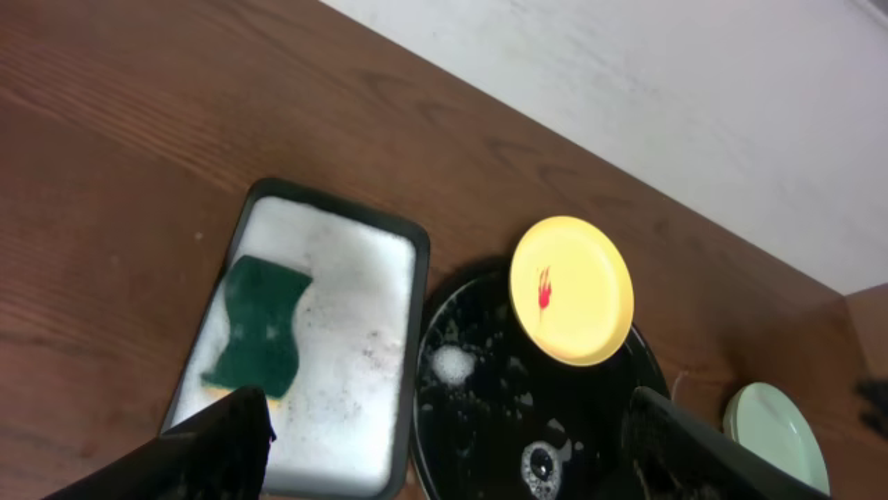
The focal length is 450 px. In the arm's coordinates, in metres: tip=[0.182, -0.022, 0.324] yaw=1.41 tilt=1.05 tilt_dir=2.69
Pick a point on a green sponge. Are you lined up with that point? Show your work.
Green sponge: pixel (257, 361)
Going straight down, the gripper lands at: (254, 481)
Gap right in the image ≈ -0.019 m
Gap up in the image ≈ 0.086 m
Image right, in the arm's axes = (cos(yaw), sin(yaw)) = (cos(1.41), sin(1.41)) = (0.160, 0.987)
Image up, in the arm's axes = (-sin(yaw), cos(yaw)) = (-0.987, 0.160)
Move = gap right × image right + gap up × image up = -0.019 × (0.160, 0.987) + 0.086 × (-0.987, 0.160) = (-0.088, -0.005) m
Target = tip + move = (0.182, -0.022) + (-0.088, -0.005) = (0.094, -0.027) m
Distance to move = √((-0.088)² + (-0.005)²) = 0.088 m
Lined up (within 0.02 m)? 0.088 ≥ 0.02, so no
